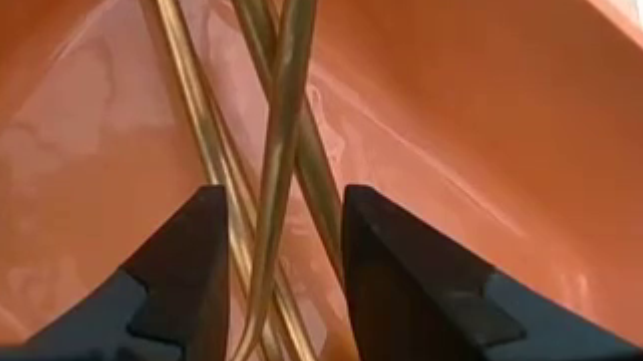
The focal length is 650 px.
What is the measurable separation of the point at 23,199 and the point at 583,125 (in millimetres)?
138

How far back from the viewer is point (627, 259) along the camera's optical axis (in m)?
0.18

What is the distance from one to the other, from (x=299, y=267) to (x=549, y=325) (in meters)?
0.12

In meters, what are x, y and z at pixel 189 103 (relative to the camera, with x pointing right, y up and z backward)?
(-0.035, 0.020, -0.170)

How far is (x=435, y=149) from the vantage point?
0.19 meters

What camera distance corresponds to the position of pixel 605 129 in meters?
0.15

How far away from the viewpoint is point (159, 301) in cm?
6.7

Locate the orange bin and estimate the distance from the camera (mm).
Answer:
(531,95), 154 mm

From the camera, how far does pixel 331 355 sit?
0.606 ft

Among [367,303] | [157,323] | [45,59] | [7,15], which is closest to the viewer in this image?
[157,323]

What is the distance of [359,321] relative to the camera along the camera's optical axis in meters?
0.10

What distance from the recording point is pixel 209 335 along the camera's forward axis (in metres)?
0.07

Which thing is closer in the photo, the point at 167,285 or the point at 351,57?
the point at 167,285

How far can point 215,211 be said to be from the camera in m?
0.09

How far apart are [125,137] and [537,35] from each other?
0.10 m

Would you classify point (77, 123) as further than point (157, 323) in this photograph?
Yes

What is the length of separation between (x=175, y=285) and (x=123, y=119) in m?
0.11

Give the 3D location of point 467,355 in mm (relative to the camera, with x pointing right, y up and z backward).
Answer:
(14, -17, -68)

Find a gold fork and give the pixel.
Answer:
[291,55]
